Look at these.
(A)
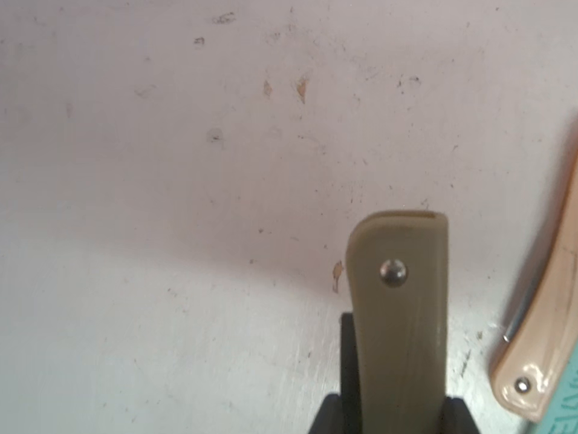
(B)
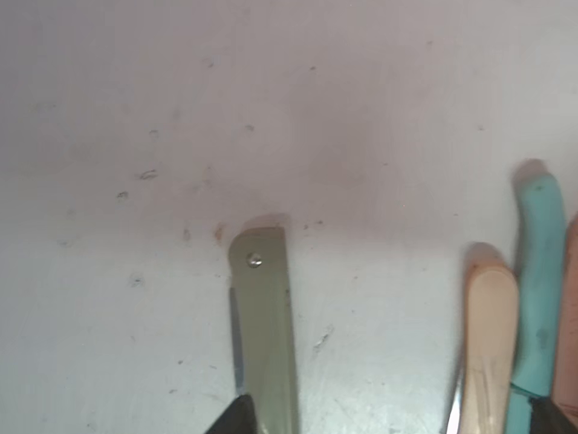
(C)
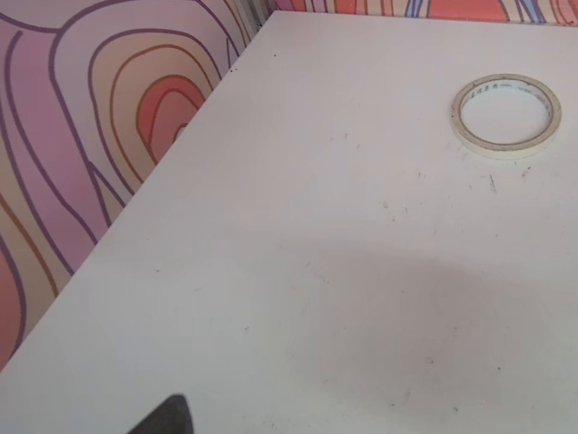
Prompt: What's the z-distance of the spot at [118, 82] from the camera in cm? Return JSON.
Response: {"result_cm": 42.1}

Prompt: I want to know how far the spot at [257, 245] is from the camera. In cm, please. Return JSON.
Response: {"result_cm": 32.7}

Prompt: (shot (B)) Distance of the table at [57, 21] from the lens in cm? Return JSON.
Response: {"result_cm": 17.5}

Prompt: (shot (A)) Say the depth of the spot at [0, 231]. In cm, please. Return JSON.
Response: {"result_cm": 17.6}

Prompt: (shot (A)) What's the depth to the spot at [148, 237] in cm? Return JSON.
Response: {"result_cm": 16.3}

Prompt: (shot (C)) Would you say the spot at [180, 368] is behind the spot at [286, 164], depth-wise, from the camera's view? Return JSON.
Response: {"result": false}

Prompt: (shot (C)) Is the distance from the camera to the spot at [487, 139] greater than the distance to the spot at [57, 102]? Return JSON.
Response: {"result": false}

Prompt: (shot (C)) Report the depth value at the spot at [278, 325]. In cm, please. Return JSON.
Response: {"result_cm": 28.6}

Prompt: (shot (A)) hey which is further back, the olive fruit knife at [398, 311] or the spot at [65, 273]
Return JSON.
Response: {"result": "spot at [65, 273]"}

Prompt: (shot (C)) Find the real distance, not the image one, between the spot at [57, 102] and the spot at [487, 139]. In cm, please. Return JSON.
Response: {"result_cm": 35.5}

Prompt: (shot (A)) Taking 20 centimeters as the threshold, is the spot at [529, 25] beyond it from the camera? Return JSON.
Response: {"result": false}

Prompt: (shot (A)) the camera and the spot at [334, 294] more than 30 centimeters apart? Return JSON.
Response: {"result": false}

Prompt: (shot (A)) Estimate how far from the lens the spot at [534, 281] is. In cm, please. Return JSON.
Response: {"result_cm": 13.0}

